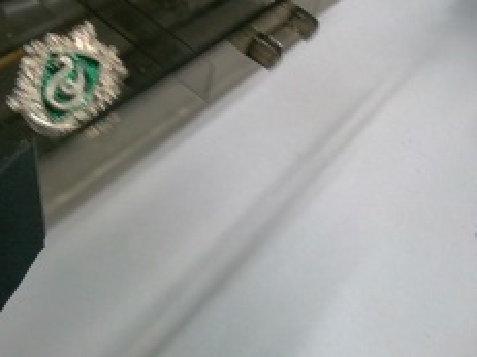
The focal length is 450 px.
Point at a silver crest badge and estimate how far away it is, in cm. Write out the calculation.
Location: (73, 71)
Endpoints: (26, 117), (100, 42)
Apparent size = √((100 - 26)² + (117 - 42)²) = 105 px
Real size ≈ 3.4 cm
Distance from the camera = focal length × real size / apparent size = 450 × 3.4 / 105 = 14.6 cm
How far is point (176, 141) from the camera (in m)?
0.241
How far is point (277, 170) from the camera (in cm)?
23.9
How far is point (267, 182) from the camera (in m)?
0.233
